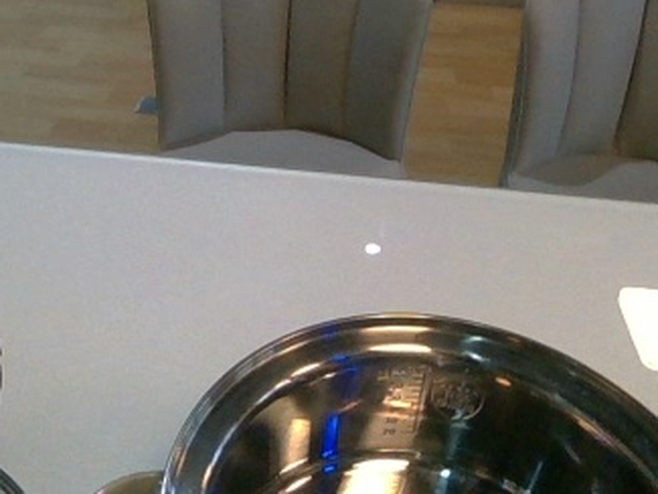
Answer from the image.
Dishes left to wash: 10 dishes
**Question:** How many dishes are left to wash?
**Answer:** 10 dishes

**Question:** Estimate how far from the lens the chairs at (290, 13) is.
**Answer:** I'd say 142.2 cm.

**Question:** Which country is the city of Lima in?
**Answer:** Lima is in Peru.

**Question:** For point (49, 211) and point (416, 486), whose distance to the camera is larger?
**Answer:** Point (49, 211), by depth.

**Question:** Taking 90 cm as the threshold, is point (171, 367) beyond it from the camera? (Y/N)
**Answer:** N

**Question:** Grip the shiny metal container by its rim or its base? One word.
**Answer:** Rim

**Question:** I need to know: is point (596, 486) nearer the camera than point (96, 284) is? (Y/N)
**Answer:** Y

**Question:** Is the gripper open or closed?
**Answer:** I can't tell, because the gripper's fingers aren't clearly visible in the photo.

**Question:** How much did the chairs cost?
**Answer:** The photo doesn't show what the chairs cost, so I can't tell.

